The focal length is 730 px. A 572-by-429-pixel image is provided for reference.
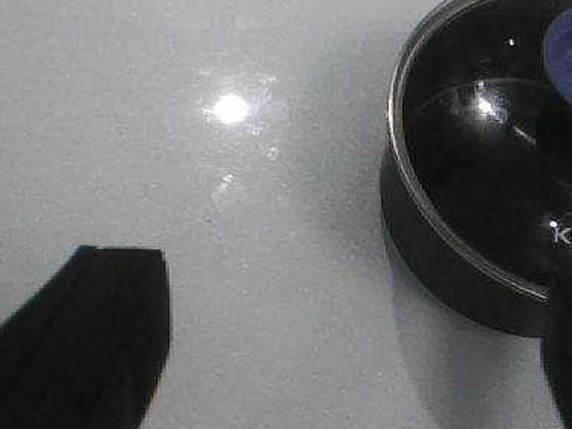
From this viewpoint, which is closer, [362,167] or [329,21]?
[362,167]

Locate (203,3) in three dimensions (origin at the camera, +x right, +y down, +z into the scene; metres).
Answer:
(-0.052, -0.131, 0.455)

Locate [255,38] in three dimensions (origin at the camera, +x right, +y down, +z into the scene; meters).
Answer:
(-0.019, -0.108, 0.445)

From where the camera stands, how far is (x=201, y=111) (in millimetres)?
427

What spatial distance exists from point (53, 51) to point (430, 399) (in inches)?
11.34

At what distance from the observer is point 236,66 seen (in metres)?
0.438

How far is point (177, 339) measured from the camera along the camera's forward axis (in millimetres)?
378

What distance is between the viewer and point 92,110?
16.83 inches

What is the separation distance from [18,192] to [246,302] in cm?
13.6

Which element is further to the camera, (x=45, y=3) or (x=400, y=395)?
(x=45, y=3)

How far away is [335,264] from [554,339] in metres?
0.288

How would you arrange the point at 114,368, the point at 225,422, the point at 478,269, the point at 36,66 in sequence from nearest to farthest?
the point at 114,368 < the point at 478,269 < the point at 225,422 < the point at 36,66

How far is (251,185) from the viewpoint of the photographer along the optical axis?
0.409 meters

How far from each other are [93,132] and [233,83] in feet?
0.270

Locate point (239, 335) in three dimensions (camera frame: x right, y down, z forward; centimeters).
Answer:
(-2.2, 5.9, 37.9)

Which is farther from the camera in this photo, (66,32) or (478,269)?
(66,32)

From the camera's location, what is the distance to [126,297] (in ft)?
0.326

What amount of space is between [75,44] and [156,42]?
46 millimetres

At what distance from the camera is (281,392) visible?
0.369 metres

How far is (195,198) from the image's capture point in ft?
1.332

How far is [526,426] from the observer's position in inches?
14.17

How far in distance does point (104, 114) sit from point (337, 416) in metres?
0.208

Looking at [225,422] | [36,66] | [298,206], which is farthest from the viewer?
[36,66]
